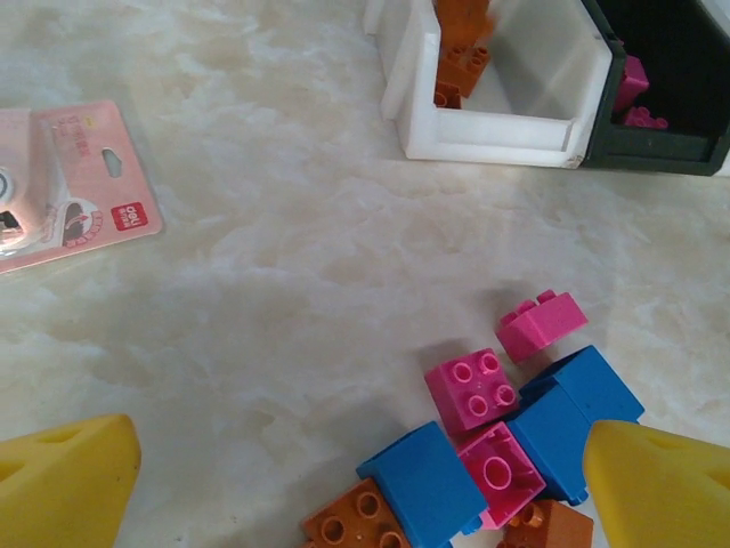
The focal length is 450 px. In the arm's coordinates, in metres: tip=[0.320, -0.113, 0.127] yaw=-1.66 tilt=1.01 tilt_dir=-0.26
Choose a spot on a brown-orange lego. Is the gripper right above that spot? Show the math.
Brown-orange lego: pixel (358, 520)
Spot straight below the gripper: (289, 491)
Error right in the image ≈ 0.024 m
Error up in the image ≈ -0.011 m
Image right, in the arm's axes = (cos(yaw), sin(yaw)) = (cos(-1.66), sin(-1.66)) = (-0.089, -0.996)
Image up, in the arm's axes = (-sin(yaw), cos(yaw)) = (0.996, -0.089)
Move = error right × image right + error up × image up = 0.024 × (-0.089, -0.996) + (-0.011) × (0.996, -0.089) = (-0.013, -0.023) m
Target = tip + move = (0.320, -0.113) + (-0.013, -0.023) = (0.307, -0.136) m
Length of the move = √((-0.013)² + (-0.023)²) = 0.026 m
Lined up (within 0.02 m)? 0.026 ≥ 0.02, so no
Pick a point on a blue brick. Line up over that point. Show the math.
Blue brick: pixel (427, 485)
Spot straight below the gripper: (289, 491)
Error right in the image ≈ 0.048 m
Error up in the image ≈ 0.000 m
Image right, in the arm's axes = (cos(yaw), sin(yaw)) = (cos(-1.66), sin(-1.66)) = (-0.089, -0.996)
Image up, in the arm's axes = (-sin(yaw), cos(yaw)) = (0.996, -0.089)
Move = error right × image right + error up × image up = 0.048 × (-0.089, -0.996) + 0.000 × (0.996, -0.089) = (-0.004, -0.048) m
Target = tip + move = (0.320, -0.113) + (-0.004, -0.048) = (0.316, -0.161) m
Length of the move = √((-0.004)² + (-0.048)²) = 0.048 m
Lined up before moving (within 0.02 m)? 0.048 ≥ 0.02, so no
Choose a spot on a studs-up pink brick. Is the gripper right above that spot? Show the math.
Studs-up pink brick: pixel (472, 393)
Spot straight below the gripper: (289, 491)
Error right in the image ≈ 0.078 m
Error up in the image ≈ 0.042 m
Image right, in the arm's axes = (cos(yaw), sin(yaw)) = (cos(-1.66), sin(-1.66)) = (-0.089, -0.996)
Image up, in the arm's axes = (-sin(yaw), cos(yaw)) = (0.996, -0.089)
Move = error right × image right + error up × image up = 0.078 × (-0.089, -0.996) + 0.042 × (0.996, -0.089) = (0.035, -0.081) m
Target = tip + move = (0.320, -0.113) + (0.035, -0.081) = (0.355, -0.194) m
Length of the move = √(0.035² + (-0.081)²) = 0.088 m
Lined up (within 0.02 m)? 0.088 ≥ 0.02, so no
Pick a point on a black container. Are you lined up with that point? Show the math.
Black container: pixel (680, 45)
Spot straight below the gripper: (289, 491)
Error right in the image ≈ 0.261 m
Error up in the image ≈ 0.308 m
Image right, in the arm's axes = (cos(yaw), sin(yaw)) = (cos(-1.66), sin(-1.66)) = (-0.089, -0.996)
Image up, in the arm's axes = (-sin(yaw), cos(yaw)) = (0.996, -0.089)
Move = error right × image right + error up × image up = 0.261 × (-0.089, -0.996) + 0.308 × (0.996, -0.089) = (0.284, -0.287) m
Target = tip + move = (0.320, -0.113) + (0.284, -0.287) = (0.604, -0.400) m
Length of the move = √(0.284² + (-0.287)²) = 0.404 m
Lined up (within 0.02 m)? 0.404 ≥ 0.02, so no
